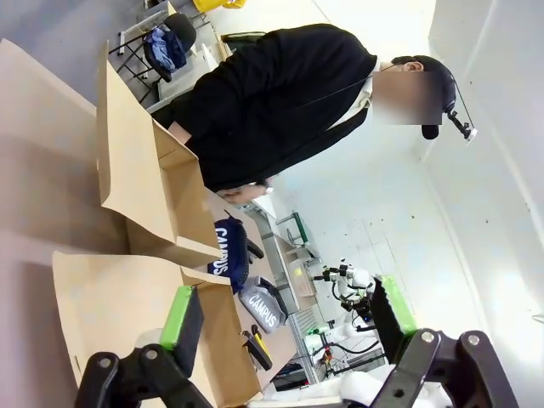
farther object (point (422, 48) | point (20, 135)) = point (422, 48)
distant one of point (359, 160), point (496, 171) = point (359, 160)
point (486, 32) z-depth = 1.69 m
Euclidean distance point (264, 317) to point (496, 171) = 2.51 m
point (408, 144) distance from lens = 3.66 m
